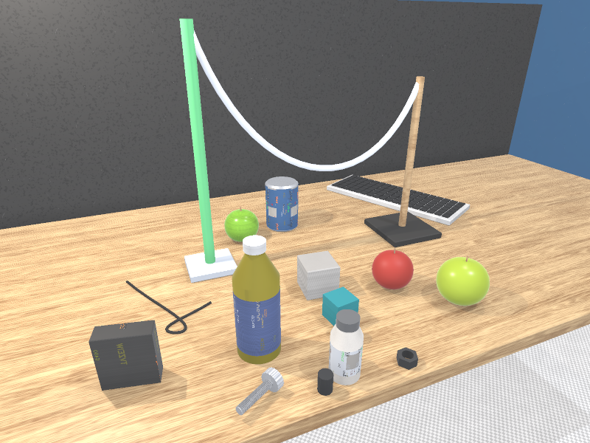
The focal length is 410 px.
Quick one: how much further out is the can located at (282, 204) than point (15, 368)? 34.0 centimeters.
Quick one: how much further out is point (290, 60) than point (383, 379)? 52.3 centimeters.
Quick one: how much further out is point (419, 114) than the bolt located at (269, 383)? 30.8 centimeters.
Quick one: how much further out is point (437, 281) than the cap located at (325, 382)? 17.7 centimeters.
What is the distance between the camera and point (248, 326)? 54.6 centimeters.
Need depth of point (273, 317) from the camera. 55.1 centimeters.
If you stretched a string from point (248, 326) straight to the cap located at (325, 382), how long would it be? 12.1 centimeters.
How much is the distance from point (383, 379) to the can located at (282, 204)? 45.8 centimeters.
